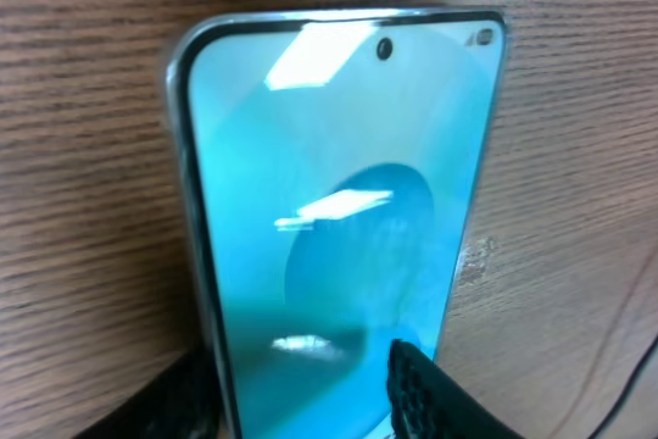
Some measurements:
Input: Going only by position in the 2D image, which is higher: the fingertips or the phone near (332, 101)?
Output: The phone near (332, 101)
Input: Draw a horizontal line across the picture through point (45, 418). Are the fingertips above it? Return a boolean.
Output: True
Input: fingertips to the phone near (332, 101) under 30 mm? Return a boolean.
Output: False
